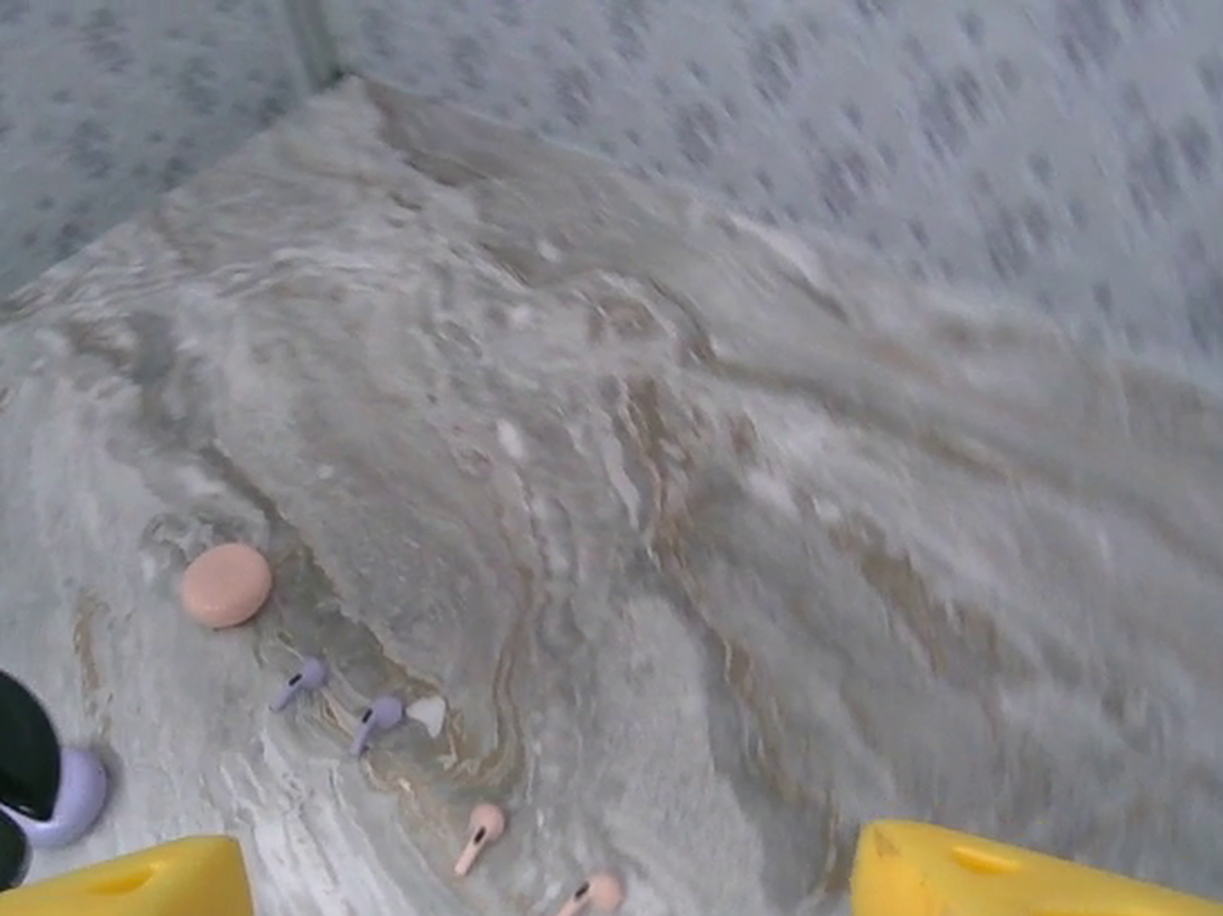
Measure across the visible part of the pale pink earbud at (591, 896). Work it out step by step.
True span ≈ 2.6 cm
Opposite edges: (562, 908), (620, 886)
Span in the image = √((620 − 562)² + (908 − 886)²) = 62 px
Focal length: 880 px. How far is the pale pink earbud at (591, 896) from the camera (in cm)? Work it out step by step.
Depth = focal length × true span / span in the image = 880 × 2.6 / 62 = 36.9 cm
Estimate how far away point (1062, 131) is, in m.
0.47
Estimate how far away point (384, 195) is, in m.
0.70
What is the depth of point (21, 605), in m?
0.50
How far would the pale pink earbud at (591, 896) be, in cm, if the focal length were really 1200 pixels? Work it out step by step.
Depth = focal length × true span / span in the image = 1200 × 2.6 / 62 = 50.3 cm
